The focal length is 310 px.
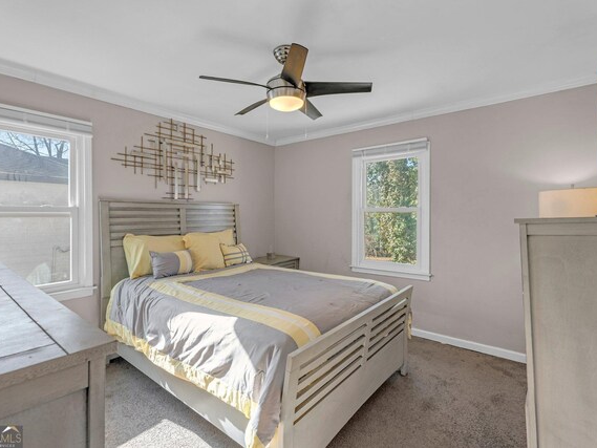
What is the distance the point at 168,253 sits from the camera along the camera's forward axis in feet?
9.65

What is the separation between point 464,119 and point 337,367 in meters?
2.80

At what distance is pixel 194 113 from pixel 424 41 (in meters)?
2.50

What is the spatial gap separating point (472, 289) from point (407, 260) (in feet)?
2.39

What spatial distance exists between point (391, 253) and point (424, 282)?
0.50m

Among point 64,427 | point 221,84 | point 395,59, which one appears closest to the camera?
point 64,427

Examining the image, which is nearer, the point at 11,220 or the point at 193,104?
the point at 11,220

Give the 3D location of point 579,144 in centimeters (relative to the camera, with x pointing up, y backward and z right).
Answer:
(68, -270, 239)

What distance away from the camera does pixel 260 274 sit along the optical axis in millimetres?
3095

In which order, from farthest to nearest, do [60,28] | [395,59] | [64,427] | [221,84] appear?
[221,84]
[395,59]
[60,28]
[64,427]

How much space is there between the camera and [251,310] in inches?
77.1

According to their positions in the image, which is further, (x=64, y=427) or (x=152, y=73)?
(x=152, y=73)

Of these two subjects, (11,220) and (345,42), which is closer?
(345,42)

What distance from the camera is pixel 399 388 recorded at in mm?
2478

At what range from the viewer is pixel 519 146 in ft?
9.71

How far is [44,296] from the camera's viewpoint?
0.99 meters

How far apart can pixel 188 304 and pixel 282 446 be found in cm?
108

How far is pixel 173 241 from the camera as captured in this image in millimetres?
3184

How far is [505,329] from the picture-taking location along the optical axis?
9.92ft

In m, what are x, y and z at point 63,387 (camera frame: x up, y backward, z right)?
(-0.32, -0.59, -0.46)

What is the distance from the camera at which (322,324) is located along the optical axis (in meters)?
1.87

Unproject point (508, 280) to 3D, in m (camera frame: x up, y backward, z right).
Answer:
(-0.54, -3.01, 2.00)

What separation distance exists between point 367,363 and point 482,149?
2399 mm
